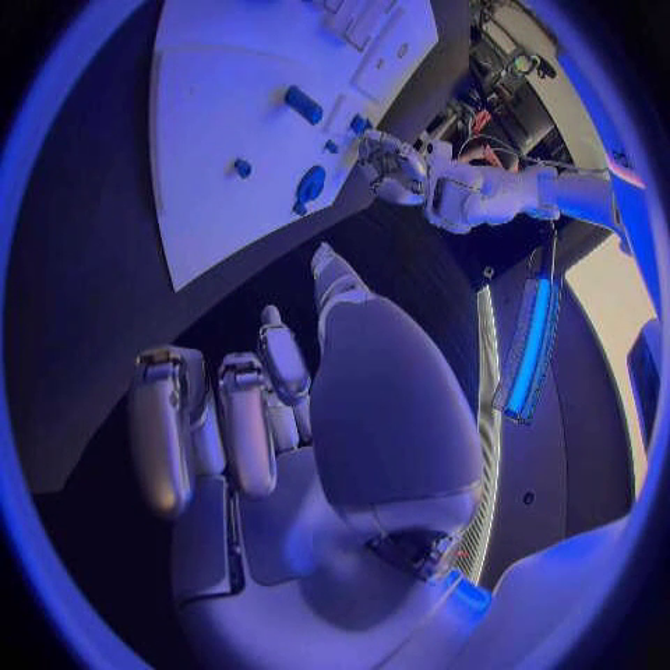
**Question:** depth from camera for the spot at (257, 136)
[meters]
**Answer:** About 0.140 meters.

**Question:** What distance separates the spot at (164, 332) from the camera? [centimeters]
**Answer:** About 22.7 centimeters.

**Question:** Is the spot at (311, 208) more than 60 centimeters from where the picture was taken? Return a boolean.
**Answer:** False

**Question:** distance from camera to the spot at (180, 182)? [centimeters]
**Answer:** About 10.9 centimeters.

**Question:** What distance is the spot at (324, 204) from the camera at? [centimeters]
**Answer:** About 42.0 centimeters.

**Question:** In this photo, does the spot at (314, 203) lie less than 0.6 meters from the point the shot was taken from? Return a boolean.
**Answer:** True

